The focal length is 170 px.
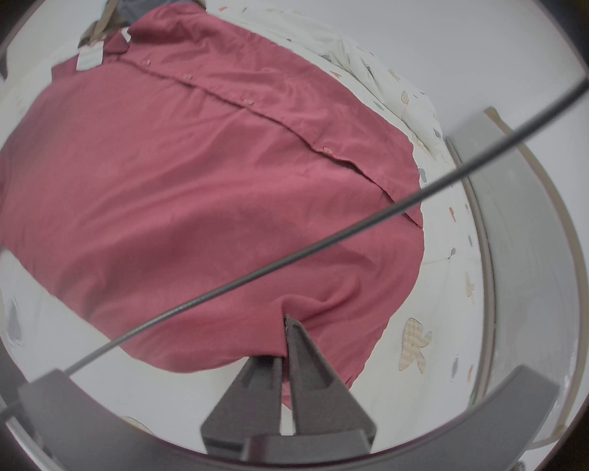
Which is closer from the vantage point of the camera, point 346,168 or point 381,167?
point 346,168

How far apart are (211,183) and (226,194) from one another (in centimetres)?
1.6

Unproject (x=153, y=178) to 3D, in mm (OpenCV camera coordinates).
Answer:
(-98, -40, 92)

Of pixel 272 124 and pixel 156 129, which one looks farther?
pixel 272 124

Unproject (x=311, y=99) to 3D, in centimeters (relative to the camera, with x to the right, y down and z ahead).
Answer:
(2.6, -20.0, 21.0)

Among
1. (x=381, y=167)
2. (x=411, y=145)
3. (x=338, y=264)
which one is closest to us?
(x=338, y=264)

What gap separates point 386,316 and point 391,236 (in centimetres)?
8.0

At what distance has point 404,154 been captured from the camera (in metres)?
0.27

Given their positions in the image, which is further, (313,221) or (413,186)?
(413,186)

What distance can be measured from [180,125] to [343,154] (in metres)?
0.18

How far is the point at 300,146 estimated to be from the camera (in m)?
0.16

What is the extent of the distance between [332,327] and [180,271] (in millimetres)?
106

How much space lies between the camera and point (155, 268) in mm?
78

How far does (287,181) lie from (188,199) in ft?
0.25

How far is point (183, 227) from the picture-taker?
0.09 meters

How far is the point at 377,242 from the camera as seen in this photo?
14.9cm

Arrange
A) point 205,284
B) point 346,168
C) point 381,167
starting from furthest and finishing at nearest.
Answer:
point 381,167 → point 346,168 → point 205,284

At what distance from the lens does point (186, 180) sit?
0.10 m

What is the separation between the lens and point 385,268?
14.5 centimetres

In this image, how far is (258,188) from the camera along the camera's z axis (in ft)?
0.40

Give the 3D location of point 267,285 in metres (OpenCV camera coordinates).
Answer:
(-0.017, 0.032, 0.104)

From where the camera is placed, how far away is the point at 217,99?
0.14m

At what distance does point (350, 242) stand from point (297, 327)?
0.273 feet
